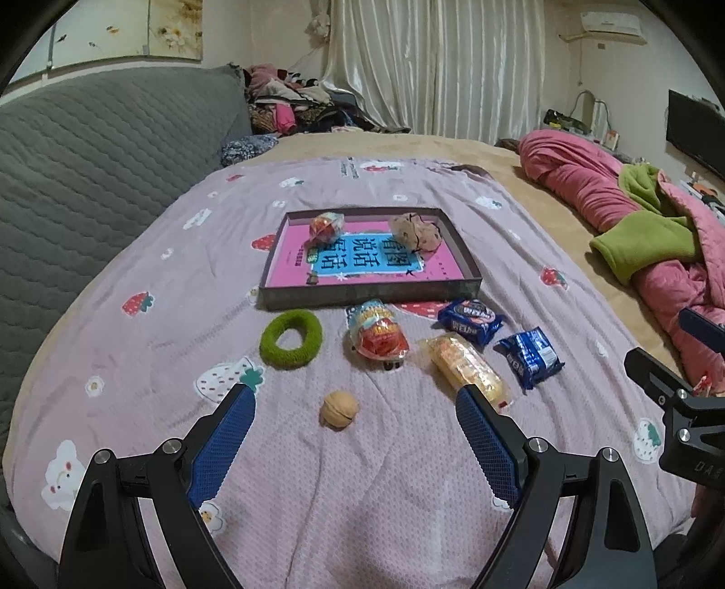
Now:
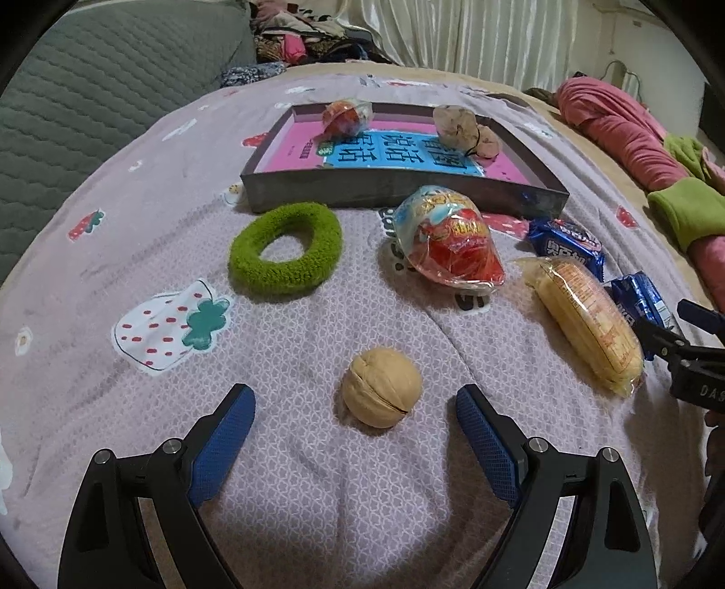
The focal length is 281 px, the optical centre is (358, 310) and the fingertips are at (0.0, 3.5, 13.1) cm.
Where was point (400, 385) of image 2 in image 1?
[345, 405]
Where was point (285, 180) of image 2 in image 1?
[287, 290]
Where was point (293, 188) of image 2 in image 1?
[293, 295]
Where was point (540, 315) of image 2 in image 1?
[432, 370]
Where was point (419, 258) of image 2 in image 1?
[359, 346]
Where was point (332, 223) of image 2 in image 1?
[317, 327]
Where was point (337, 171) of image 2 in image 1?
[319, 286]
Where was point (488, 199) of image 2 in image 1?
[422, 290]
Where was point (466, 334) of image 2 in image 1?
[385, 383]
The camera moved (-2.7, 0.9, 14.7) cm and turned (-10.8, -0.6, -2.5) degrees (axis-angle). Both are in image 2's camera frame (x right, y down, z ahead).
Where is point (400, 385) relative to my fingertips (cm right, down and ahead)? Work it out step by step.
Match in image 1: (345, 405)
Lens distortion: small
Without the rotation = (345, 405) rotated by (10.8, 0.6, 2.5) degrees = (346, 348)
Parallax in x = 346 - 400 = -54 px
Pixels from centre = 346 - 358 = -12 px
Depth = (focal length × move right - pixels from centre × move ahead) / parallax = (281 × (-2.7) - (-12) × 14.7) / (-54) = (-758.7 - (-176.4)) / (-54) = -582.3 / (-54) = 10.8 cm
Right of the camera = (x - centre x) × depth / focal length = (400 - 358) × 10.8 / 281 = 1.6 cm
Down from the camera = (y - centre y) × depth / focal length = (385 - 310) × 10.8 / 281 = 2.9 cm
From the fingertips = (right, down, depth) - fingertips = (1.6, 2.9, 10.8) - (0.0, 3.5, 13.1) = (1.6, -0.6, -2.3) cm
Is that point where the fingertips would close? maybe
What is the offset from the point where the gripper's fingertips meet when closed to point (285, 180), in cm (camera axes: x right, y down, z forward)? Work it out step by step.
Match in image 1: (287, 290)
Lens distortion: too large to triangulate
Depth by eye ≈ 20.1 cm
Right of the camera ≈ -5.8 cm
Down from the camera ≈ -10.4 cm
From the fingertips = (right, down, depth) - fingertips = (-5.8, -10.4, 20.1) - (0.0, 3.5, 13.1) = (-5.8, -13.9, 7.0) cm
Is that point where the fingertips would close? no
